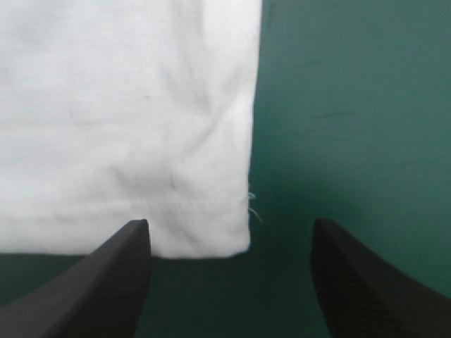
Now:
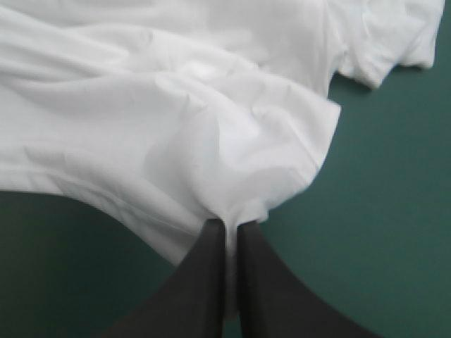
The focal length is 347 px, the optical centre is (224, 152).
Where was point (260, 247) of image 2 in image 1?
on the gripper
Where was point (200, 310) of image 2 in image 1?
on the gripper
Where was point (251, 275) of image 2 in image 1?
on the gripper
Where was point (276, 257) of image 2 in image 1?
on the gripper
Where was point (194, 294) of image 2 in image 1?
on the gripper
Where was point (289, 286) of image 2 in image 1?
on the gripper
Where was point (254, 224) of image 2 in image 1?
on the gripper
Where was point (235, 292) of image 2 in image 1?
on the gripper
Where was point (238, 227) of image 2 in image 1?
on the gripper
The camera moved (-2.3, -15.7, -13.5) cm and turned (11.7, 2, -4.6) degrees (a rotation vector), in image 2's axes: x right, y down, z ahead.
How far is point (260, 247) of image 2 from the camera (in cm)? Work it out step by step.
Same point in image 1: it moves with the camera, so can't triangulate
Estimated depth ≈ 9.6 cm
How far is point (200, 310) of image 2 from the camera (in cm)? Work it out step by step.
Same point in image 1: it moves with the camera, so can't triangulate
Estimated depth ≈ 6.8 cm
